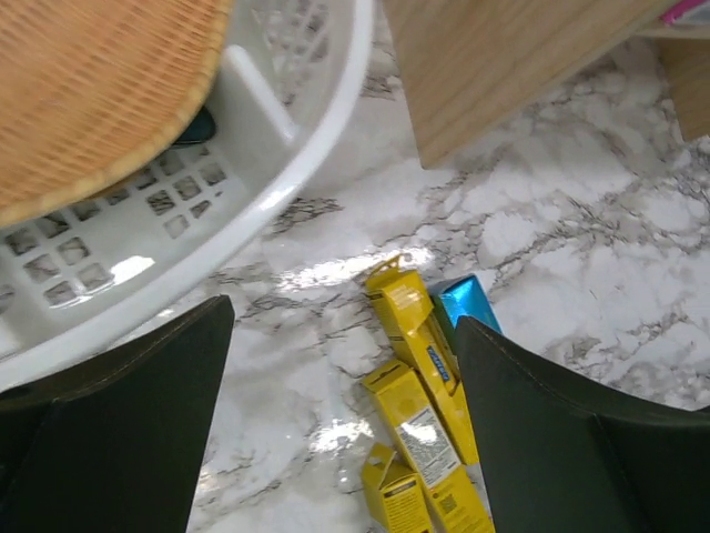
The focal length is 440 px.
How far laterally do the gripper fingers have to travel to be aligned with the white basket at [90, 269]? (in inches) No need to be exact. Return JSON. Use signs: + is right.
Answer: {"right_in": -7}
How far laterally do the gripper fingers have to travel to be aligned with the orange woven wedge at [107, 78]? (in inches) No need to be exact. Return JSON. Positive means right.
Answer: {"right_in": -6}
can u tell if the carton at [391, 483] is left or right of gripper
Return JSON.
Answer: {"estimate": "right"}
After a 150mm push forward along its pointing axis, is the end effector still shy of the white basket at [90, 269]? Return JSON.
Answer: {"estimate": false}
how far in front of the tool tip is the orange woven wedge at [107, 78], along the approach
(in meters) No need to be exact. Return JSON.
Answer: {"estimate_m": 0.17}
